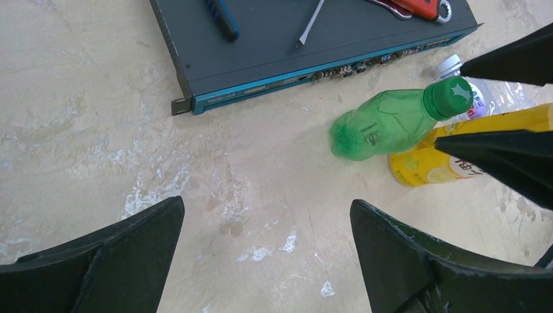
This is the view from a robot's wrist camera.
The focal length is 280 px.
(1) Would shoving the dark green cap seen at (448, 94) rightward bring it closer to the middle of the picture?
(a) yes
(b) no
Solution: b
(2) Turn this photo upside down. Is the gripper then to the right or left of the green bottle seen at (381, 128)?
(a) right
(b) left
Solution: a
